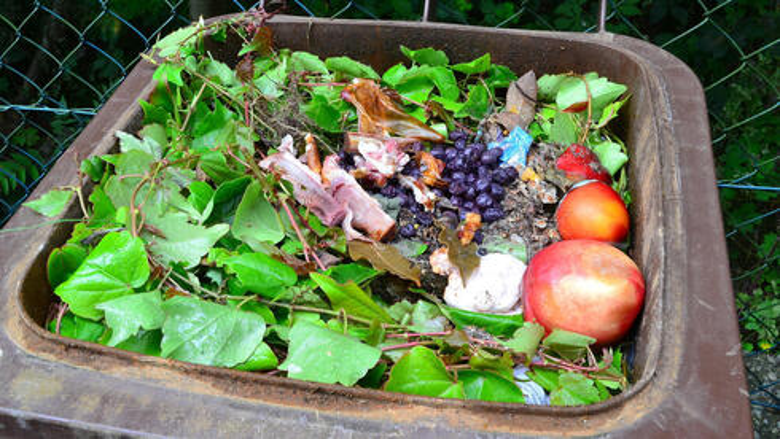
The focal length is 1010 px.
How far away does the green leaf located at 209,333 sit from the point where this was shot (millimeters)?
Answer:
Roughly 639 millimeters from the viewpoint.
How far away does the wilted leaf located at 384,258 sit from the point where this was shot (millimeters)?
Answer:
Roughly 720 millimeters from the viewpoint.
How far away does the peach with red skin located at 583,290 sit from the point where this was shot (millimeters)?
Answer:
Roughly 686 millimeters from the viewpoint.
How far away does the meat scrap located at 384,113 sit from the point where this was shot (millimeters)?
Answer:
Roughly 842 millimeters from the viewpoint.
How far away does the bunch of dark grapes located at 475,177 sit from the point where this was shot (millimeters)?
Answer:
Roughly 809 millimeters from the viewpoint.
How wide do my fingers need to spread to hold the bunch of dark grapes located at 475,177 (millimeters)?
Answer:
It measures about 78 millimeters.
